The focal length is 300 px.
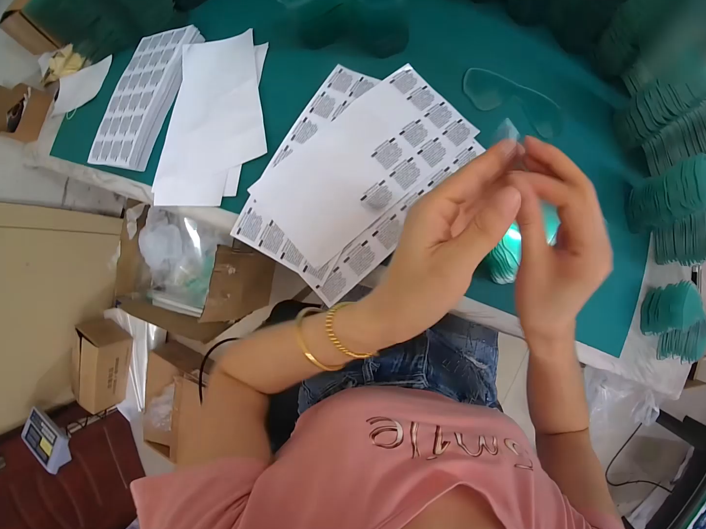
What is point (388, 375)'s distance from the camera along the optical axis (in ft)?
1.205

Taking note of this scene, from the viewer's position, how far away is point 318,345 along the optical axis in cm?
23.5

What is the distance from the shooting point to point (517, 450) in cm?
17.8

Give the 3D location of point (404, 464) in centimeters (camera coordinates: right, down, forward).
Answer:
(3.4, 13.1, 16.4)

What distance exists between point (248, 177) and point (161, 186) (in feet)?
0.489

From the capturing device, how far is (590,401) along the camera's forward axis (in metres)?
0.791

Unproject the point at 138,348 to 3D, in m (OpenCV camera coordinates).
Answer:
(-0.948, 0.357, 1.041)

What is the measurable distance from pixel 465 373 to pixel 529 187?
1.158 feet

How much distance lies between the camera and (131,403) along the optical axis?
1044mm

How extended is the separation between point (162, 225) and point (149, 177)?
1.420 feet

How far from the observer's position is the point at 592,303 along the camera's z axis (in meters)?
0.318

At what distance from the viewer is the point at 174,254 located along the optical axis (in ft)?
2.535

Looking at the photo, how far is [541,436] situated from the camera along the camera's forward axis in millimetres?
263

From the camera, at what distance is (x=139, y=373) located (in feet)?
3.364

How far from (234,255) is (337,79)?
52.0 centimetres

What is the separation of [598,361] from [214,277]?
31.41 inches

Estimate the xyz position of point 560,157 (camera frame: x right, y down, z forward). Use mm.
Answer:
(128, -68, 146)
